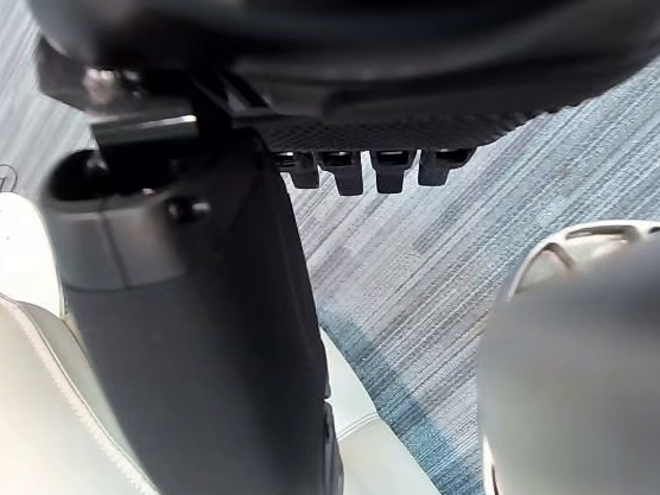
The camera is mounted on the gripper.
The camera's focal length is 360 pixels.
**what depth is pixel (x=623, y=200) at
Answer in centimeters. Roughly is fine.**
49

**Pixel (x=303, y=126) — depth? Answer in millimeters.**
63

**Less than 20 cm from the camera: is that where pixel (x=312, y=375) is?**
Yep.

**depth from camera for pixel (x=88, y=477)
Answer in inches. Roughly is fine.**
11

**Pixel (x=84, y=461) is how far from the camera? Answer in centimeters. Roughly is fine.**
27

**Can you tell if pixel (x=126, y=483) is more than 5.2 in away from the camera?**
Yep.

